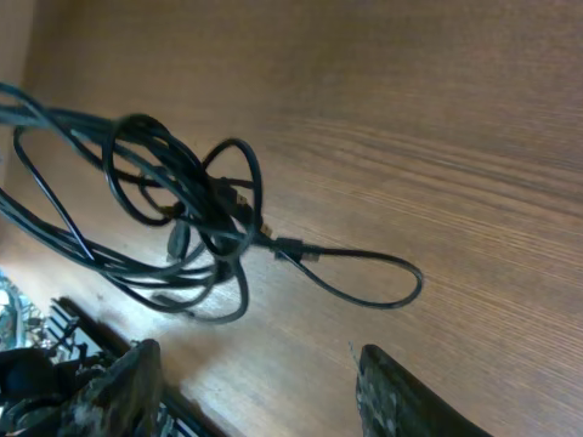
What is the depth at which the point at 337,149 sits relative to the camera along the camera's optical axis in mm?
378

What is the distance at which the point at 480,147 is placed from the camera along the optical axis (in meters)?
0.310

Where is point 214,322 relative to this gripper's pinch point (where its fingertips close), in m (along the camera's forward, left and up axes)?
(0.355, 0.082, -0.085)

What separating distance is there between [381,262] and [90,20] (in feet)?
2.152

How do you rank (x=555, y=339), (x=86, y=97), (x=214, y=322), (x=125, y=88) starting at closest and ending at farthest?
(x=555, y=339) → (x=214, y=322) → (x=125, y=88) → (x=86, y=97)

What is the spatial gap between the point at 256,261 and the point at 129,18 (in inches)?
17.68

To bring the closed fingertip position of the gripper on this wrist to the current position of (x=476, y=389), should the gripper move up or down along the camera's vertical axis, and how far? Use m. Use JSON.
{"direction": "down", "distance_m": 0.092}

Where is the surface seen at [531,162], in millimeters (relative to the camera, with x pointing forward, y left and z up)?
(291, -170, 40)

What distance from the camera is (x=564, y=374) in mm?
273

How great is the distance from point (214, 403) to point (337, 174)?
292 mm

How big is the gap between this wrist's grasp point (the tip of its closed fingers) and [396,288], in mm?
262

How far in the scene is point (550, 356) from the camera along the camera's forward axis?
0.912ft

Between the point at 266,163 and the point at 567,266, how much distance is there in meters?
0.274

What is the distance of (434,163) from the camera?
0.328 metres

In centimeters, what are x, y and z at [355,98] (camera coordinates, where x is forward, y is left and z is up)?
(37.1, -5.8, 11.1)

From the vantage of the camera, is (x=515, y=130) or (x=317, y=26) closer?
(x=515, y=130)

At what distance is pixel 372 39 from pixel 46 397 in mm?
502

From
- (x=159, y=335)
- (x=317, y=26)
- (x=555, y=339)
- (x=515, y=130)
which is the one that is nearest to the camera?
(x=555, y=339)

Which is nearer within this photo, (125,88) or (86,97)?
(125,88)

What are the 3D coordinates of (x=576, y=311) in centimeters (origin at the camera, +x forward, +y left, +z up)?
(27.2, -18.7, -6.1)

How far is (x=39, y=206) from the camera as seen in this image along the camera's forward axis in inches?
28.39

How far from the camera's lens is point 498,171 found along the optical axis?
302 millimetres

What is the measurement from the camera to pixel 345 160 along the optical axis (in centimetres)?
37.2

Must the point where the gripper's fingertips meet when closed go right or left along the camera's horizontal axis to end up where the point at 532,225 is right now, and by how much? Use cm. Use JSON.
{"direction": "right", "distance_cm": 17.6}

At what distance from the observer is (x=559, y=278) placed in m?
0.278

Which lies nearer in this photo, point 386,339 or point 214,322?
point 386,339

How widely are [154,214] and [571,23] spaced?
0.466 metres
